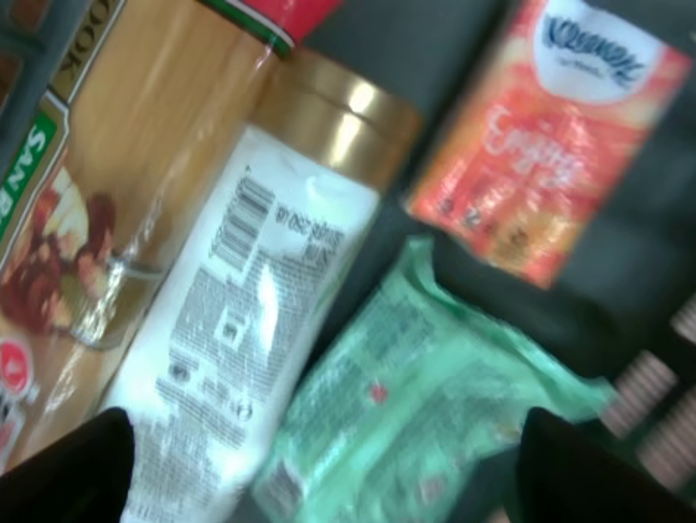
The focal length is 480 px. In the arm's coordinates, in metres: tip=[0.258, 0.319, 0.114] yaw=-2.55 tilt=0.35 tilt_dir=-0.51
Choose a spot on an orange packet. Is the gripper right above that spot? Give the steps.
Orange packet: pixel (585, 78)
Spot straight below the gripper: (347, 335)
Error right in the picture ~ 0.065 m
Error up in the picture ~ 0.080 m
Picture right, in the arm's axes = (cos(yaw), sin(yaw)) = (cos(-2.55), sin(-2.55)) = (-0.830, -0.558)
Picture up, in the arm's axes = (-sin(yaw), cos(yaw)) = (0.558, -0.830)
Move = error right * picture right + error up * picture up = 0.065 * (-0.830, -0.558) + 0.080 * (0.558, -0.830) = (-0.009, -0.103) m
Target = tip + move = (0.258, 0.319) + (-0.009, -0.103) = (0.249, 0.216) m
Distance to move = sqrt((-0.009)**2 + (-0.103)**2) = 0.103 m
Lined up (within 0.02 m)? 0.103 >= 0.02, so no
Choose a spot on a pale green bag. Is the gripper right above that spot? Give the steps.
Pale green bag: pixel (428, 382)
Spot straight below the gripper: (347, 335)
Error right in the picture ~ 0.028 m
Error up in the picture ~ -0.013 m
Picture right, in the arm's axes = (cos(yaw), sin(yaw)) = (cos(-2.55), sin(-2.55)) = (-0.830, -0.558)
Picture up, in the arm's axes = (-sin(yaw), cos(yaw)) = (0.558, -0.830)
Move = error right * picture right + error up * picture up = 0.028 * (-0.830, -0.558) + (-0.013) * (0.558, -0.830) = (-0.030, -0.005) m
Target = tip + move = (0.258, 0.319) + (-0.030, -0.005) = (0.228, 0.314) m
Distance to move = sqrt((-0.030)**2 + (-0.005)**2) = 0.030 m
Lined up (within 0.02 m)? 0.030 >= 0.02, so no
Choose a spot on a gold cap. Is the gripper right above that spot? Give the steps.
Gold cap: pixel (350, 125)
Spot straight below the gripper: (347, 335)
Error right in the picture ~ 0.002 m
Error up in the picture ~ 0.066 m
Picture right, in the arm's axes = (cos(yaw), sin(yaw)) = (cos(-2.55), sin(-2.55)) = (-0.830, -0.558)
Picture up, in the arm's axes = (-sin(yaw), cos(yaw)) = (0.558, -0.830)
Move = error right * picture right + error up * picture up = 0.002 * (-0.830, -0.558) + 0.066 * (0.558, -0.830) = (0.035, -0.056) m
Target = tip + move = (0.258, 0.319) + (0.035, -0.056) = (0.293, 0.263) m
Distance to move = sqrt(0.035**2 + (-0.056)**2) = 0.066 m
Lined up (within 0.02 m)? 0.066 >= 0.02, so no
